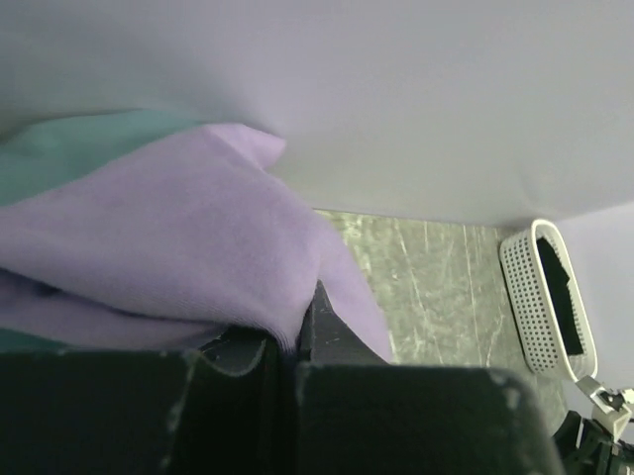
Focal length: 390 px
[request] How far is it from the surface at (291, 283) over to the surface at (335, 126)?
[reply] 8.7 inches.
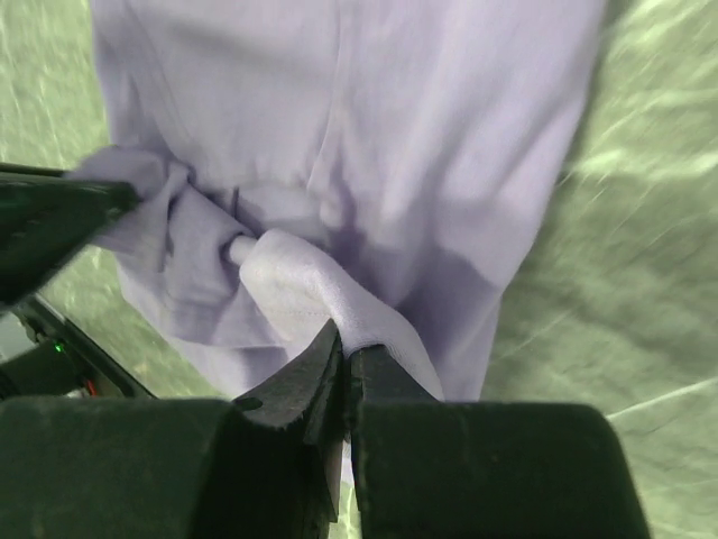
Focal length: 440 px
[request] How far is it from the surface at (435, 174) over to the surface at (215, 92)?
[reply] 4.4 inches.
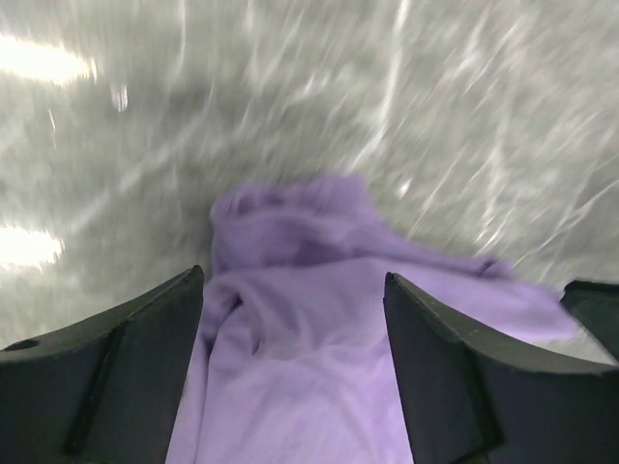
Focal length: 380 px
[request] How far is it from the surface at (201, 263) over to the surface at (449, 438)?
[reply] 6.4 inches.
